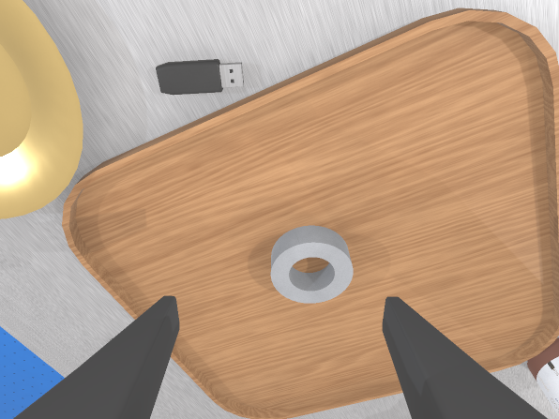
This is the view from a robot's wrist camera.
From the viewpoint of this shot, is the plug seen at column 198, row 76 under 30 cm away?
yes
From the camera, how far is the tray seen at column 370, row 170? Reply in plain English.
Its depth is about 23.5 cm.
What is the distance between the camera and the surface at column 351, row 27? Reply in plain English.
About 19.2 cm.
Range to the surface at column 372, row 30? Reply in plain English.
19.3 cm, roughly.
in the picture how much farther away the surface at column 380, row 408 is than the surface at column 285, row 12
Reply in plain English.
20.5 cm.
